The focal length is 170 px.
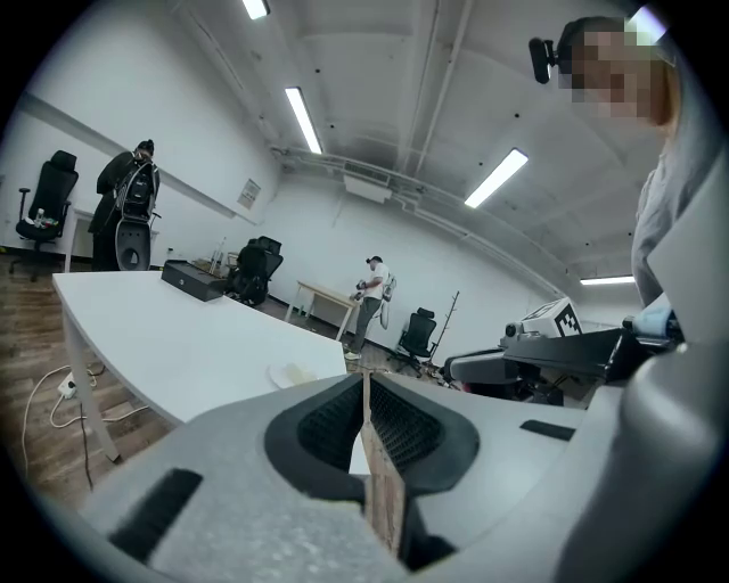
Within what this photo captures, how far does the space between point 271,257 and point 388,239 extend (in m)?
2.274

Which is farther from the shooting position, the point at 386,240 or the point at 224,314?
the point at 386,240

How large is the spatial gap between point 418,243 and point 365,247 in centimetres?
110.4

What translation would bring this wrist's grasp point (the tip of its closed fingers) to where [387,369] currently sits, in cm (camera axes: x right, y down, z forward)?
(34.5, 114.9, 236.5)

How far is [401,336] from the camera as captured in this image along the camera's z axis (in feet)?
10.437

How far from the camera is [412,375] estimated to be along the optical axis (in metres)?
2.570

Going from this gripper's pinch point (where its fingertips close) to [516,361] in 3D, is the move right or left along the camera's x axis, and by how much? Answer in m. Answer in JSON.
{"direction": "right", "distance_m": 0.156}

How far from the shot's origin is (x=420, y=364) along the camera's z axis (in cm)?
306.4

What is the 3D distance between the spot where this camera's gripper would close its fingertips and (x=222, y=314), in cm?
62.4

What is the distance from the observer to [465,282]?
328.4 centimetres

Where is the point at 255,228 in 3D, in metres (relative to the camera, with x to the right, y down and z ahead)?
(-2.611, -1.499, 3.614)

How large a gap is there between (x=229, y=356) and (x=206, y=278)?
39.5cm

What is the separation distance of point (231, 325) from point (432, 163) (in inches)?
139.08

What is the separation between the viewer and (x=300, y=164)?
11.063ft

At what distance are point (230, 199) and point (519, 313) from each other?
6.564 m

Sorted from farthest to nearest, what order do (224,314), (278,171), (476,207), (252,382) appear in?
(278,171)
(476,207)
(224,314)
(252,382)

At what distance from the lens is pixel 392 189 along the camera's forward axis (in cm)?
296.5

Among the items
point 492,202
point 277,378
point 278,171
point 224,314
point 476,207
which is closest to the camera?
point 277,378

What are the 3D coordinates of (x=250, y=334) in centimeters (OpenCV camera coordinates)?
(-36.0, 13.7, 47.6)

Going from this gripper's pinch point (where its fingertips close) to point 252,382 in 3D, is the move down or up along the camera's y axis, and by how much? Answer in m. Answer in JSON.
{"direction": "down", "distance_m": 0.138}

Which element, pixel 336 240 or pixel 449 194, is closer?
pixel 449 194

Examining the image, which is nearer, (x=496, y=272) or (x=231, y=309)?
(x=231, y=309)

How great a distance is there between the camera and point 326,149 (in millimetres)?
2946

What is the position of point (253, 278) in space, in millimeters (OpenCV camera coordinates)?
(-1380, -152, 1928)

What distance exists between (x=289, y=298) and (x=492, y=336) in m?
4.440

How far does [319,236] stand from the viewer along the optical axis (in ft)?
11.546

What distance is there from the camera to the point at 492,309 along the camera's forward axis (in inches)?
126.71
